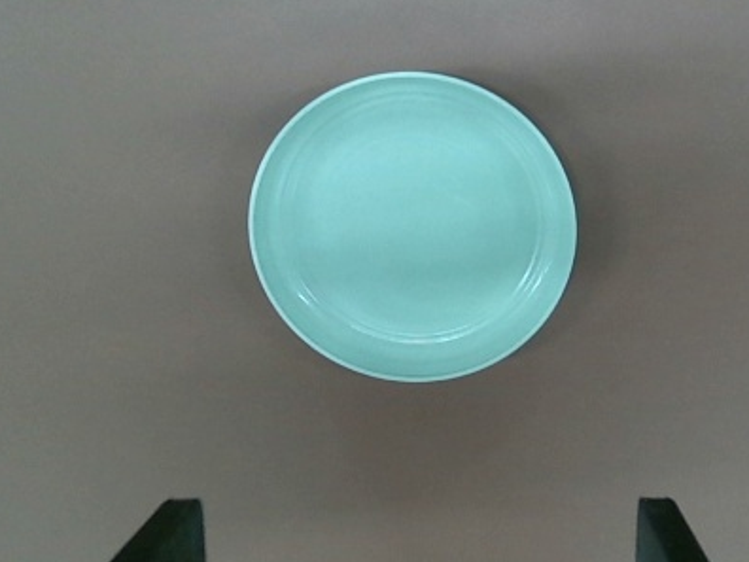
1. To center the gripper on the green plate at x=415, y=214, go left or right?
left
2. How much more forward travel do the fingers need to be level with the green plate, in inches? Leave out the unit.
11.8
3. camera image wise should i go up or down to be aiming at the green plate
up
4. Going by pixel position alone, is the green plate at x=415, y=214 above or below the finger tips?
above
